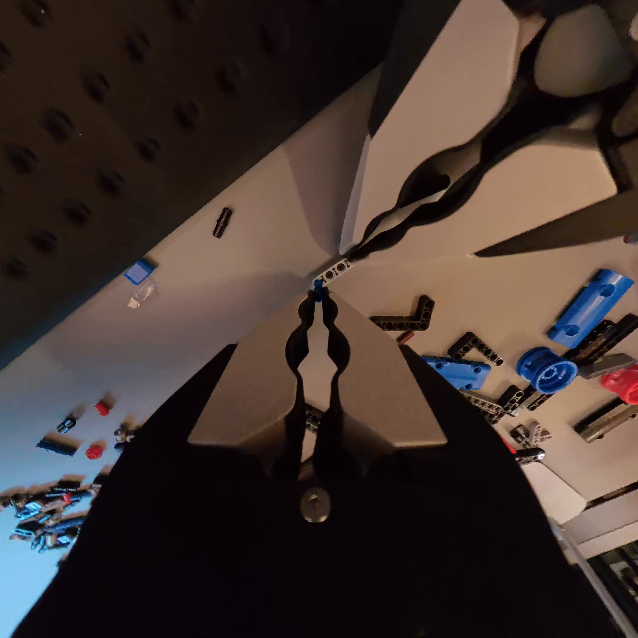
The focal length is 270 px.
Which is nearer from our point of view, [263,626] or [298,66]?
[263,626]

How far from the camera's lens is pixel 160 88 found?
0.104 metres

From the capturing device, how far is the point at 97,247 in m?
0.127

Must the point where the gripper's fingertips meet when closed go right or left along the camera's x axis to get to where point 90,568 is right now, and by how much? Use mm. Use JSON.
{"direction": "left", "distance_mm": 38}

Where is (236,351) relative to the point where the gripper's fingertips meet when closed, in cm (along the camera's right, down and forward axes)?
(-2.8, 2.6, -6.2)

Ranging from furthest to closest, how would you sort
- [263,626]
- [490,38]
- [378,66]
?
[378,66] → [490,38] → [263,626]

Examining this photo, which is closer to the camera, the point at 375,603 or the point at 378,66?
the point at 375,603

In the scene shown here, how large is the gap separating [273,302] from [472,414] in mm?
126

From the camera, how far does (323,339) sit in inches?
7.30

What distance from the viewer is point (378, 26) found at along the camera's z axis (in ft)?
0.348

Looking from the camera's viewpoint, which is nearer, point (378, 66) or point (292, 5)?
point (292, 5)

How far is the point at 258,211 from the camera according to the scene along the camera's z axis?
0.475ft

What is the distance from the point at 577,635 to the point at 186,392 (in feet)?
0.282

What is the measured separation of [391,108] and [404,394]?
8.7 centimetres

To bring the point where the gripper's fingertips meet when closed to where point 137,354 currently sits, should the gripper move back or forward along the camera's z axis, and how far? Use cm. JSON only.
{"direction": "forward", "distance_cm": 2.3}

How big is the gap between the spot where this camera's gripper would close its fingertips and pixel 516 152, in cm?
10.0

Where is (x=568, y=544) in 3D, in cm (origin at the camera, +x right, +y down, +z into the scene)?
(25.7, 23.2, 27.6)

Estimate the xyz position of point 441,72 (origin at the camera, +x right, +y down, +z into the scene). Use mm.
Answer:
(33, -66, 72)

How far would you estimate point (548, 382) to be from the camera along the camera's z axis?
20.7 centimetres

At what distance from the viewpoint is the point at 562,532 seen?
28.7 centimetres

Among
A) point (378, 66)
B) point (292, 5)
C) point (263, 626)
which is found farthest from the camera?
point (378, 66)

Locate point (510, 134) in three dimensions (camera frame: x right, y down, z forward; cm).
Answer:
(6.2, -6.0, 8.7)

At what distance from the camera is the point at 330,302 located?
0.122m

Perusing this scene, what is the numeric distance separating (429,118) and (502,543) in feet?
0.339

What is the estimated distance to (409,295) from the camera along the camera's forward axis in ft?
0.581

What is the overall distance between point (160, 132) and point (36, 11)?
0.046 m

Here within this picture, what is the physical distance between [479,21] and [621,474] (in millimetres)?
463
